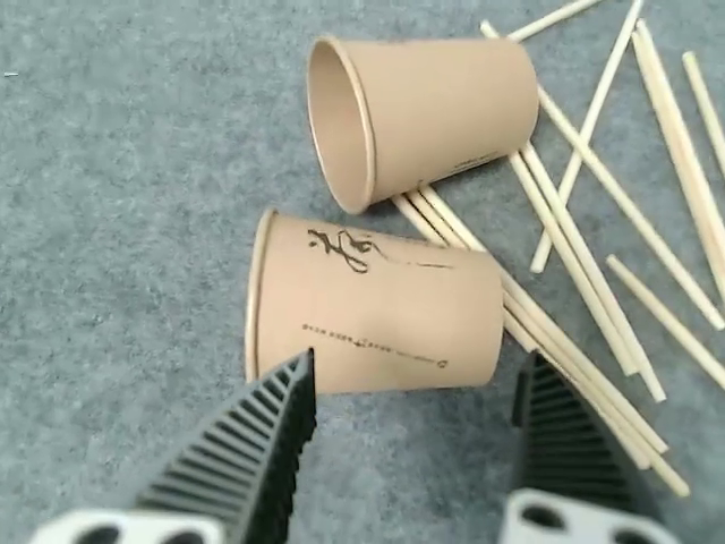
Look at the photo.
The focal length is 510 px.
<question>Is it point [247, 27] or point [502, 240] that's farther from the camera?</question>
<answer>point [247, 27]</answer>
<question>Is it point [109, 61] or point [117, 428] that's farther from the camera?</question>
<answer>point [109, 61]</answer>
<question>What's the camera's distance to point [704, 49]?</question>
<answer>about 275 mm</answer>
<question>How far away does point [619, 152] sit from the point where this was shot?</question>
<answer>about 256 mm</answer>
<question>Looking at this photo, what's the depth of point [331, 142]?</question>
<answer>about 249 mm</answer>
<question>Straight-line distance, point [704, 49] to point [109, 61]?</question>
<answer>about 333 mm</answer>
